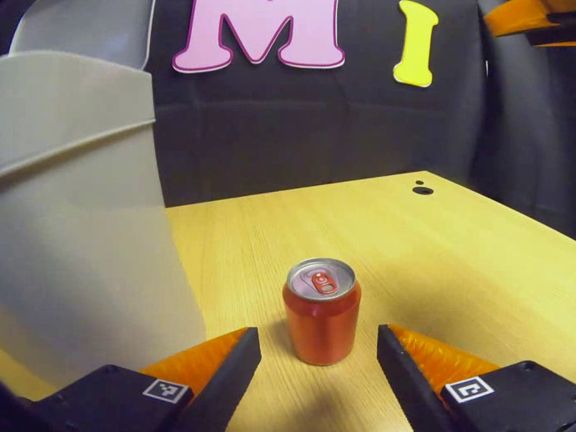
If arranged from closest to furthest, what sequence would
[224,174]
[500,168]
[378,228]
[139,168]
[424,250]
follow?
[139,168] → [424,250] → [378,228] → [224,174] → [500,168]

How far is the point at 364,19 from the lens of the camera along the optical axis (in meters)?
0.421

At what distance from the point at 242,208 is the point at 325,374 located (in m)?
0.422

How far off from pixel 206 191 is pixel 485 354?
60.0 cm

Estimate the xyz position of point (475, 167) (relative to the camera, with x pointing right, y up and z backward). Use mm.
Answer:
(670, 197, -770)

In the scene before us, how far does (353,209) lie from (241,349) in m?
0.447

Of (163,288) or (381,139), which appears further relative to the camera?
(381,139)

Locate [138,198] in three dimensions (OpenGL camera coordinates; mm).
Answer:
(-102, 13, -161)

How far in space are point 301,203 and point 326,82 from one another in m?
0.304

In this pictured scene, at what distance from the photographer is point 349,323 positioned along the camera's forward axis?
19.2 cm

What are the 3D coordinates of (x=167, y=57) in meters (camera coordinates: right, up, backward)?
(-0.237, 0.329, -0.379)

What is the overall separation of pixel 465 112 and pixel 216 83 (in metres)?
0.740

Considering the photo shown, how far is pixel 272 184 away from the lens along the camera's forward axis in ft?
2.022

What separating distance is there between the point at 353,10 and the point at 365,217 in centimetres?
52.4

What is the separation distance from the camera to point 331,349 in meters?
0.202

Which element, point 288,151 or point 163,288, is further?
point 288,151

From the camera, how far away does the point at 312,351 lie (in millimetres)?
207

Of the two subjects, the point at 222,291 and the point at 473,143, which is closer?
the point at 222,291

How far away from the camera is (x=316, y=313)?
0.585ft

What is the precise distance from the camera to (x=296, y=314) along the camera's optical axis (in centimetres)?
18.6

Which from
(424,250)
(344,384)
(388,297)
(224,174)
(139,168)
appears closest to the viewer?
(139,168)

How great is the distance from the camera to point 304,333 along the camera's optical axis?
19.5 centimetres

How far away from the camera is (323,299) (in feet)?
0.577
